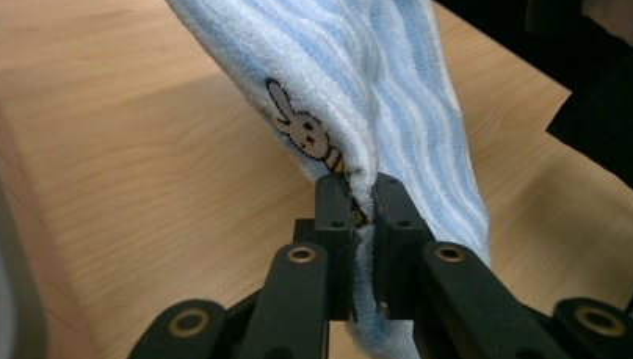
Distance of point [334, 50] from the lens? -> About 10 cm.
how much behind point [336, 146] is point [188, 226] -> About 9 cm.
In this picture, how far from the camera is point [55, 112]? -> About 22 cm.
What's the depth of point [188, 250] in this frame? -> About 18 cm.
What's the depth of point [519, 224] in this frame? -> About 22 cm.
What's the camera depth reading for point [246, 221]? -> About 20 cm.
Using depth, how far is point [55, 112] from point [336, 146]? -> About 22 cm.
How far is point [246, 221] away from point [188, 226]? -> About 3 cm.
